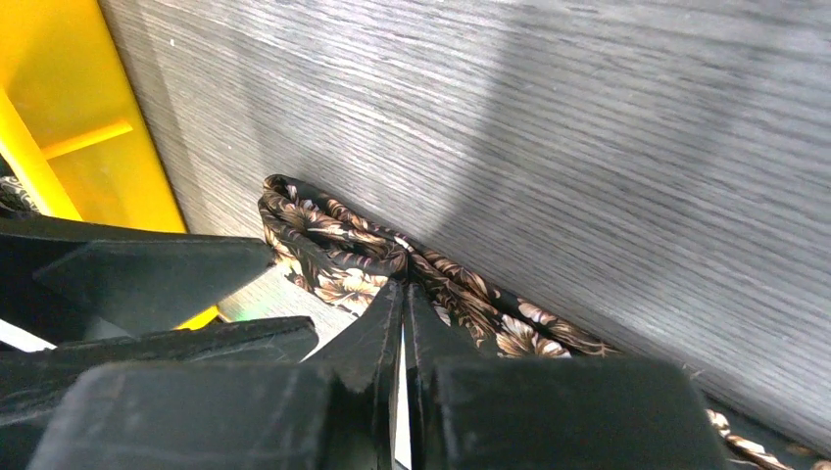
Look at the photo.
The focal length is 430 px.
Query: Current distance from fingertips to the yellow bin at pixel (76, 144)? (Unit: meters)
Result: 0.171
